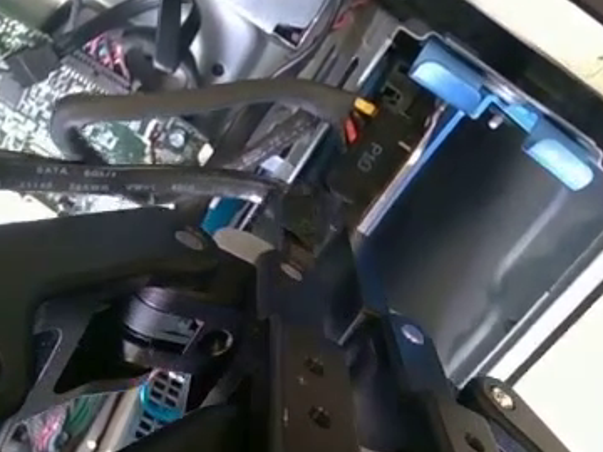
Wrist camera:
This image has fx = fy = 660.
From the look of it, pixel [379, 119] is 151mm from the camera.
The distance between the lens and pixel [260, 139] is 207mm.
In this image, the depth of pixel [347, 248] is roughly 142mm.
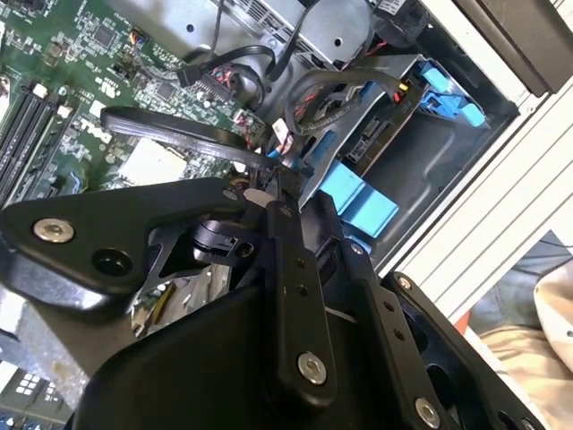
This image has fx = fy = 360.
From the look of it, pixel [200, 42] is 301mm from the camera.
The distance between the lens and pixel [548, 47] is 186mm.
In this image, the depth of pixel [243, 298] is roughly 83mm.
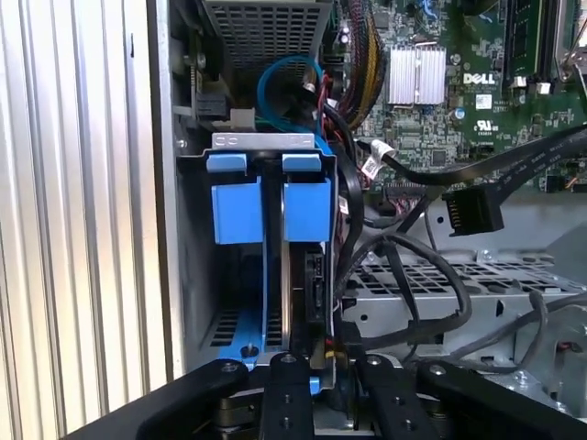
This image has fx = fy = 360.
From the look of it, the grey drive cage located at [260, 141] is 156mm from the camera.
The distance between the lens and pixel [326, 304] is 173mm.
In this image, the depth of the disk located at [304, 293] is roughly 170mm.
